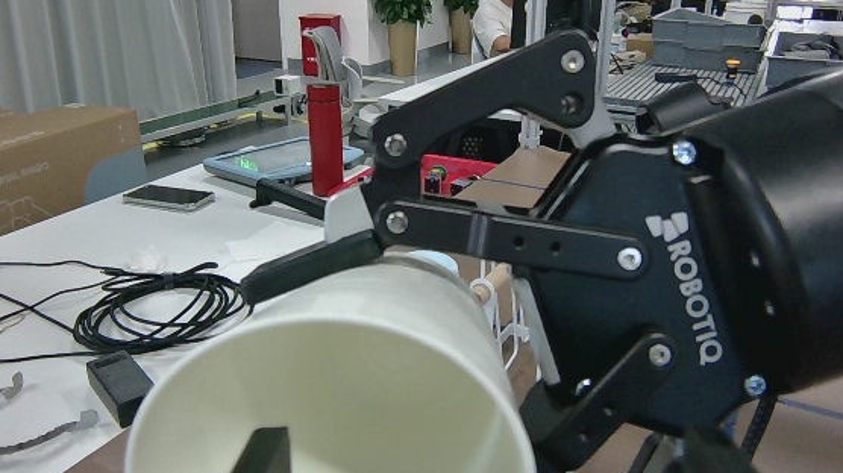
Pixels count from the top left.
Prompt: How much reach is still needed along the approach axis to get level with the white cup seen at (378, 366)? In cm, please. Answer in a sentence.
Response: To be level with the white cup seen at (378, 366), the gripper must still advance 0.7 cm.

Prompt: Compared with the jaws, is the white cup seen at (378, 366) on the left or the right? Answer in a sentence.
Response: In this image, the white cup seen at (378, 366) sits on the gripper's left.

